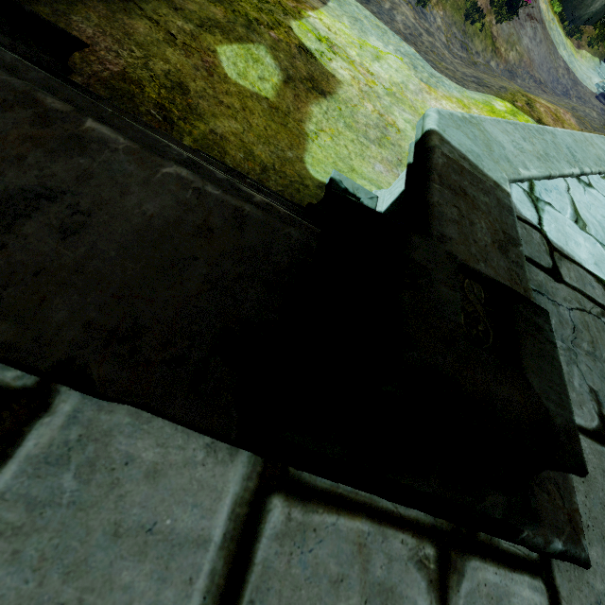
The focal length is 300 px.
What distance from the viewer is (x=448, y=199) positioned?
1651 millimetres

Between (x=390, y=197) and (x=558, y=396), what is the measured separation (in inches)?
87.3

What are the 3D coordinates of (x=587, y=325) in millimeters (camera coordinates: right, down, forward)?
(1648, 134, 1749)

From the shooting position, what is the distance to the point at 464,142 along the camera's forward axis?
2139 millimetres

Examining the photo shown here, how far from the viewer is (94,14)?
2107mm

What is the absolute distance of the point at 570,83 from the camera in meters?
14.4

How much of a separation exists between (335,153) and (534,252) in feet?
6.81

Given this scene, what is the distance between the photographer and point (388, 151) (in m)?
3.73

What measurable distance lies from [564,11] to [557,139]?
76.9ft

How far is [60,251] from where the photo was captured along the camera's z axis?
2.37 ft

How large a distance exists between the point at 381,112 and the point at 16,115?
4.45 metres

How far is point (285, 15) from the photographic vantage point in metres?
4.15

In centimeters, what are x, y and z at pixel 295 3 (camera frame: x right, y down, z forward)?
(-11, -480, 486)

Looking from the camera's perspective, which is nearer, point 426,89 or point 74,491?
point 74,491

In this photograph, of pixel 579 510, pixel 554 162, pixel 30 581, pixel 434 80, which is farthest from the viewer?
pixel 434 80

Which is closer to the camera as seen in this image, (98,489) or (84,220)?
(98,489)

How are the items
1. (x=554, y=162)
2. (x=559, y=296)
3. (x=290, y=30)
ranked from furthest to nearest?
1. (x=290, y=30)
2. (x=554, y=162)
3. (x=559, y=296)

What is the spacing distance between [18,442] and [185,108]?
7.87 ft

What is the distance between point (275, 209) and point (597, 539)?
66.4 inches

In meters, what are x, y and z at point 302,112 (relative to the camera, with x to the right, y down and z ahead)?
(-0.01, -2.01, 3.21)

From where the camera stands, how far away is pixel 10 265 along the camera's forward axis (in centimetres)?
67

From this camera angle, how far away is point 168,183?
36.9 inches

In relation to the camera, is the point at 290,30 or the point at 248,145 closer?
the point at 248,145
